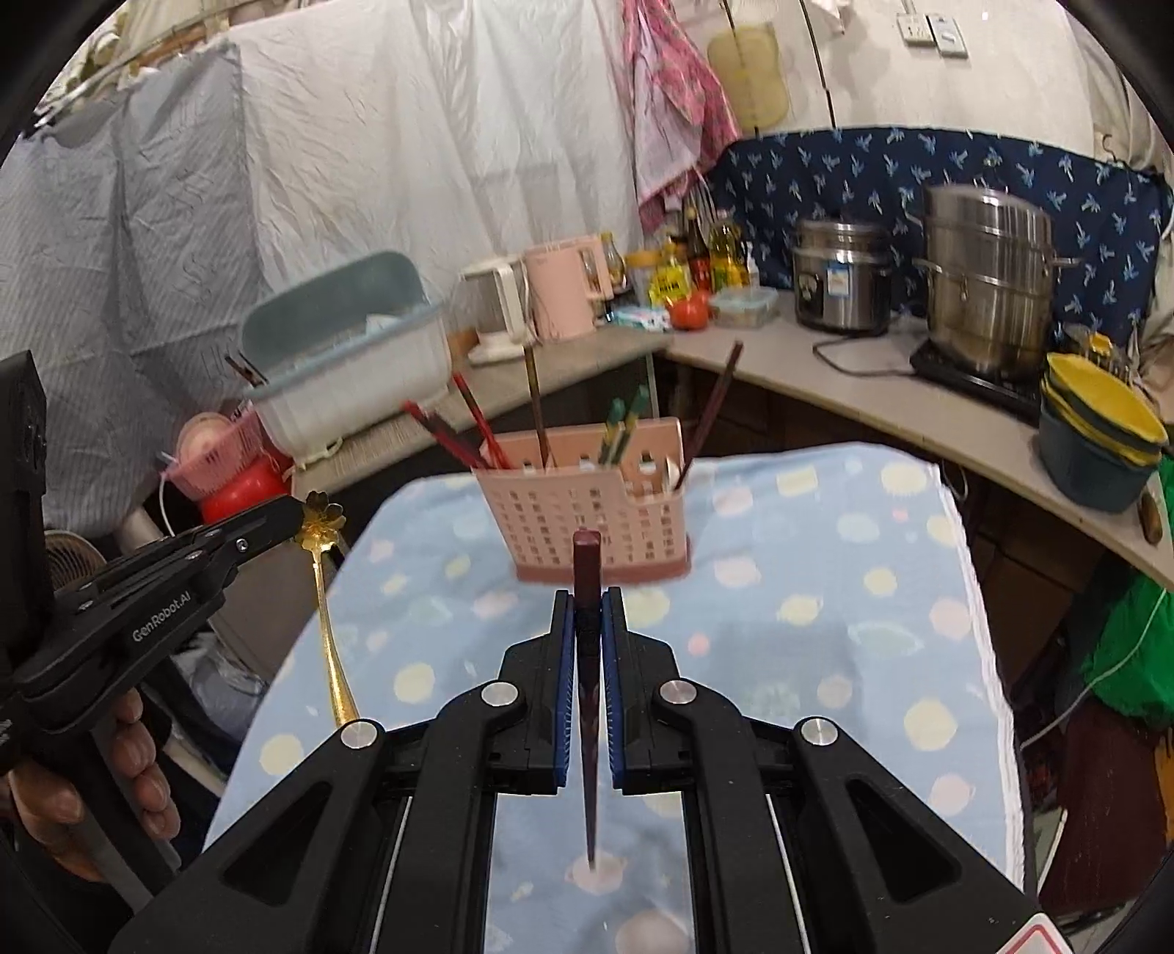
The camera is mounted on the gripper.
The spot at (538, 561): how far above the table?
0.9 inches

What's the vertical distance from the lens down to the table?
13.2 inches

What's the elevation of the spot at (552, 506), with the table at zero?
3.8 inches

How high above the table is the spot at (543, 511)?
3.6 inches

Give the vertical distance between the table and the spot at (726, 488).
0.0 inches

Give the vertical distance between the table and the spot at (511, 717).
10.4 inches

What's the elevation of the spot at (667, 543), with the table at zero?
1.5 inches

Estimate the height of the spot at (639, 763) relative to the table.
10.3 inches

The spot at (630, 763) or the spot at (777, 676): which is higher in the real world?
The spot at (630, 763)

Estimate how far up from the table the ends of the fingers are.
9.1 inches

